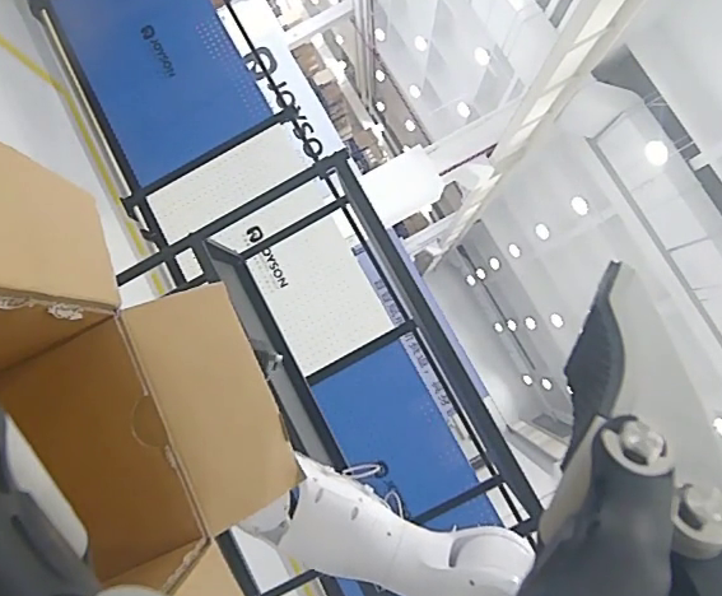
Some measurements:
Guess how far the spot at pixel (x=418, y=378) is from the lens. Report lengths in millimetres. 3335 millimetres
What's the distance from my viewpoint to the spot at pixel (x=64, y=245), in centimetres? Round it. 49 centimetres
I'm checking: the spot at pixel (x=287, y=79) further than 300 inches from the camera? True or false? false
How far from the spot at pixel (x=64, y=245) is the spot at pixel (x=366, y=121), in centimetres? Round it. 561 centimetres
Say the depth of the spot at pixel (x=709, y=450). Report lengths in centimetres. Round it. 9 centimetres
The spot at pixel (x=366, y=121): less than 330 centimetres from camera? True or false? false
